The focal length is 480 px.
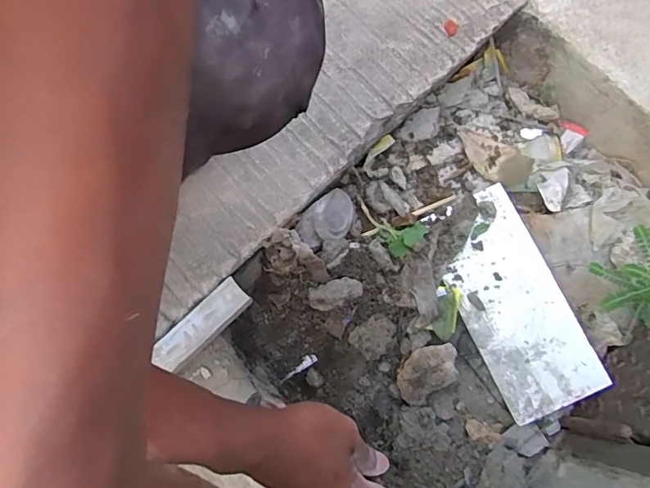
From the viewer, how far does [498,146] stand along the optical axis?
1.990 ft

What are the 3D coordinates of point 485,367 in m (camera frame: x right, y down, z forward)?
(0.175, 0.134, 0.527)

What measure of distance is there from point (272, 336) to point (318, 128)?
0.764 feet

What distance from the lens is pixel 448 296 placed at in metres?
0.534

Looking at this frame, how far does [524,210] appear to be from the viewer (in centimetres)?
57.8

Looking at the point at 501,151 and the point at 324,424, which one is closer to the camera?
the point at 324,424

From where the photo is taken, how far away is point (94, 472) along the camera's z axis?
133mm

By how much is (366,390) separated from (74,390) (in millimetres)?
428

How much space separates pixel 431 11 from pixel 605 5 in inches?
7.99

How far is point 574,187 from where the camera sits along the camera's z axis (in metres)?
0.605

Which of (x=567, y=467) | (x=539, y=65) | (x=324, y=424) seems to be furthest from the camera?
(x=539, y=65)

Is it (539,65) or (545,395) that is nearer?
(545,395)

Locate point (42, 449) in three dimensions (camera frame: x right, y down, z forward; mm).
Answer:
(-73, 53, 124)

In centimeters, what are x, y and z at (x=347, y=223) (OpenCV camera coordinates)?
(2.5, -2.3, 54.5)

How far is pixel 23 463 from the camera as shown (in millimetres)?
123

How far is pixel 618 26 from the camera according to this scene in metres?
0.558

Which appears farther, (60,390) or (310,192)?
(310,192)

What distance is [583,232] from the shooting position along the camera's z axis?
578 millimetres

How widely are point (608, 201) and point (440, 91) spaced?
248mm

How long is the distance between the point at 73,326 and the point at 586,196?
615mm

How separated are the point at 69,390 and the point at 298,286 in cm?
40.2

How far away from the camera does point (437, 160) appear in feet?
1.958

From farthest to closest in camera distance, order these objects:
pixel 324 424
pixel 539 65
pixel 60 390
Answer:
pixel 539 65 > pixel 324 424 > pixel 60 390
